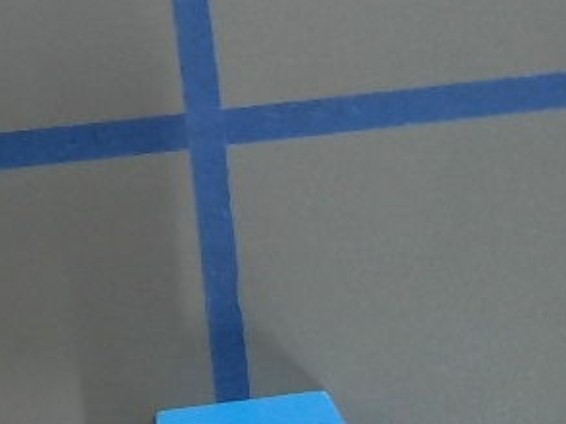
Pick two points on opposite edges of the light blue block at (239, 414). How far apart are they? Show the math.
Real size ~ 5.0 cm
Opposite edges: (155, 419), (337, 410)
Apparent size = sqrt((337 - 155)**2 + (419 - 410)**2) = 182 px
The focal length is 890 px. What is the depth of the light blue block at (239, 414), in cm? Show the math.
Distance = focal length * real size / apparent size = 890 * 5.0 / 182 = 24.5 cm
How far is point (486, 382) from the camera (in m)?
0.254
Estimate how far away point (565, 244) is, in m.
0.252
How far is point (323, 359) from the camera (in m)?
0.252
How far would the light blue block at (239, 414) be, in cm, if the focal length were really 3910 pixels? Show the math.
Distance = focal length * real size / apparent size = 3910 * 5.0 / 182 = 107.4 cm
